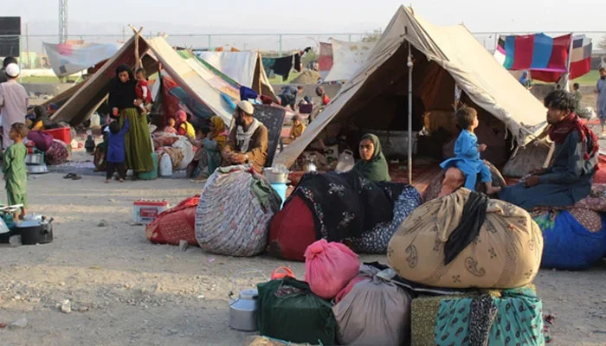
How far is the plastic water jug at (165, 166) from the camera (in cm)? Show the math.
Edge pixels: (164, 152), (166, 176)
Real size ≈ 34.0 cm
Size in pixels = √((166 − 164)² + (176 − 152)²) = 24 px
Focal length ≈ 760 px
Depth = focal length × real size / size in pixels = 760 × 34.0 / 24 = 1076.7 cm
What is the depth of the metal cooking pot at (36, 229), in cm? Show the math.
Edge pixels: (14, 229), (52, 229)
Real size ≈ 33.2 cm
Size in pixels = 52 − 14 = 38 px
Depth = focal length × real size / size in pixels = 760 × 33.2 / 38 = 664.0 cm
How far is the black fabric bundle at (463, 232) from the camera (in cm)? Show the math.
Edge pixels: (481, 193), (446, 264)
Real size ≈ 41.6 cm
Size in pixels = √((481 − 446)² + (264 − 193)²) = 79 px
Depth = focal length × real size / size in pixels = 760 × 41.6 / 79 = 400.2 cm
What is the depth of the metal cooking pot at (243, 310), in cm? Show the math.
Edge pixels: (245, 289), (244, 331)
Real size ≈ 24.7 cm
Size in pixels = √((245 − 244)² + (331 − 289)²) = 42 px
Depth = focal length × real size / size in pixels = 760 × 24.7 / 42 = 447.0 cm
